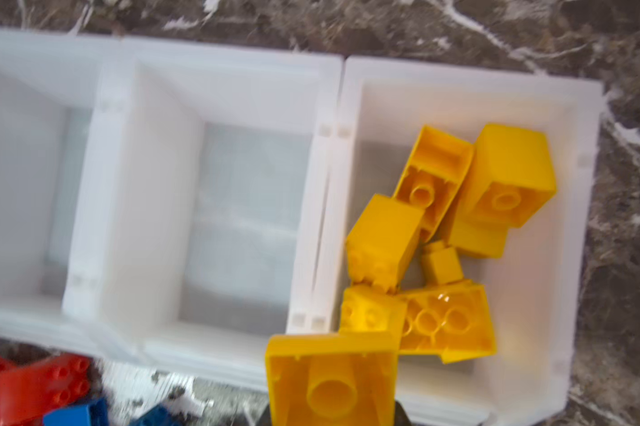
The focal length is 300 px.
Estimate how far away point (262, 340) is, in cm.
21.8
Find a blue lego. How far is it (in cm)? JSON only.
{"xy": [77, 425], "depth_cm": 22.5}
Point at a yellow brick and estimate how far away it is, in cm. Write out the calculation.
Pixel: (385, 232)
Edge pixels: (366, 283), (396, 200)
Size in the image = sqrt((396 - 366)^2 + (283 - 200)^2) = 88 px
Actual size ≈ 4.8 cm
Depth = focal length * actual size / size in the image = 300 * 4.8 / 88 = 16.4 cm
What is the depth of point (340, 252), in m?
0.146
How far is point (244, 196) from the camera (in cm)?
23.1
